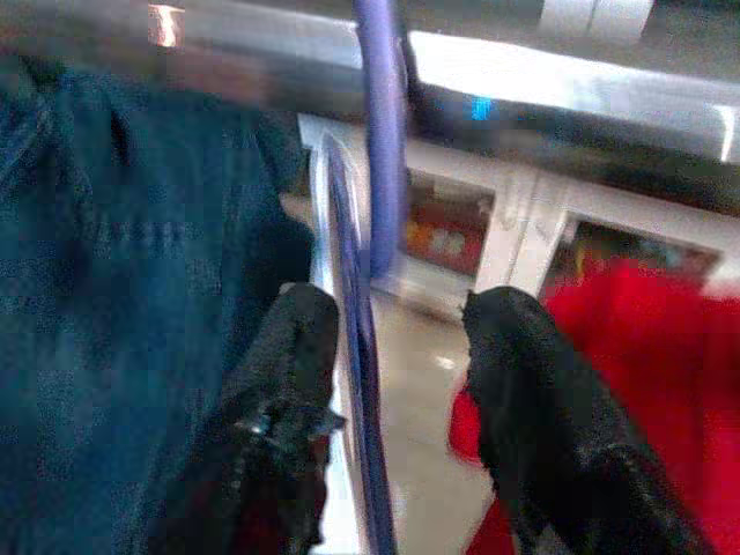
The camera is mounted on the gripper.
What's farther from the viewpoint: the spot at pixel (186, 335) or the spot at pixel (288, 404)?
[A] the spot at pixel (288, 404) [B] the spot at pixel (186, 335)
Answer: [B]
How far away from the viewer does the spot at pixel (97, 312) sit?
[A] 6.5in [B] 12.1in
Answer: [A]
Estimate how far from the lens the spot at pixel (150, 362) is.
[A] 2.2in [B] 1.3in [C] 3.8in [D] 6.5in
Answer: [D]
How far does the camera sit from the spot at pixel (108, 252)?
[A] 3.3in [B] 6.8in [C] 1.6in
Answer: [B]
